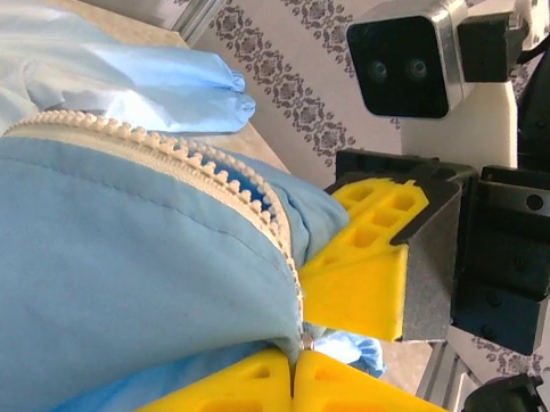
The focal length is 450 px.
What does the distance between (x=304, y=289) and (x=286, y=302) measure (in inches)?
1.89

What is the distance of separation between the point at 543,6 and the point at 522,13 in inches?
0.49

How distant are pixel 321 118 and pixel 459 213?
631mm

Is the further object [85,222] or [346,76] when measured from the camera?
[346,76]

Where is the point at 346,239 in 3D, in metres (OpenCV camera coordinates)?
(0.024, 0.011, 0.149)

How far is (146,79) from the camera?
56.9 cm

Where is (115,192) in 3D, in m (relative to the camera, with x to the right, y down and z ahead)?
(-0.034, -0.003, 0.096)

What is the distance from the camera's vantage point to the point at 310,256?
0.475 feet

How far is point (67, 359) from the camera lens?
0.306ft

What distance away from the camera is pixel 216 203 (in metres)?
0.10

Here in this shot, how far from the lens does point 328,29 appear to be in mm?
760

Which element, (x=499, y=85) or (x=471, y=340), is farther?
(x=471, y=340)

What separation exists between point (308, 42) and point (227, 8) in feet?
0.61

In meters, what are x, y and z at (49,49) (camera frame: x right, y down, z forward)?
(-0.228, -0.158, 0.459)

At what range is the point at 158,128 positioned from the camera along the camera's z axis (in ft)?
1.73

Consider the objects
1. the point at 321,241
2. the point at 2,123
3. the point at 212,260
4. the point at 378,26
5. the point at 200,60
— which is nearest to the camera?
the point at 212,260

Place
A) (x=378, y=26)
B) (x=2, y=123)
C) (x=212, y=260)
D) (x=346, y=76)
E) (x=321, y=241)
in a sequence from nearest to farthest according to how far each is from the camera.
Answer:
(x=212, y=260)
(x=321, y=241)
(x=378, y=26)
(x=2, y=123)
(x=346, y=76)

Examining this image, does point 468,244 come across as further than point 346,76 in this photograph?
No

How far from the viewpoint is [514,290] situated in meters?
0.17

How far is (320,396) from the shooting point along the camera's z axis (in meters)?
0.07

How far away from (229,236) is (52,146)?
4.4cm

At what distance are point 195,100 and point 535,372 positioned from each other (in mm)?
655

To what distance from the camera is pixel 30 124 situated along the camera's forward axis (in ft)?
0.34
